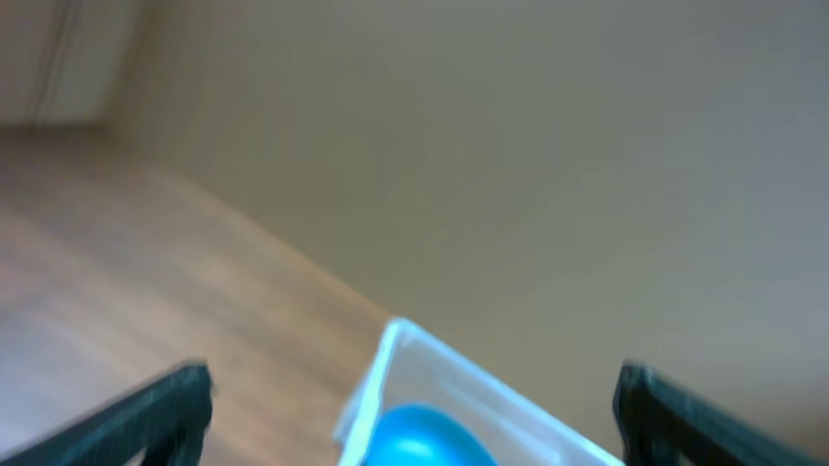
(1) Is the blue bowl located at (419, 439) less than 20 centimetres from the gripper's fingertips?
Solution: No
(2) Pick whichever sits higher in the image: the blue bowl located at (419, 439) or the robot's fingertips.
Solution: The robot's fingertips
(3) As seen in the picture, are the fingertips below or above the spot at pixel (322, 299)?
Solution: Below
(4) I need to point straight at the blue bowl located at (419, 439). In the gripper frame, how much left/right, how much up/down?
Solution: 0.3 centimetres right; 35.3 centimetres down
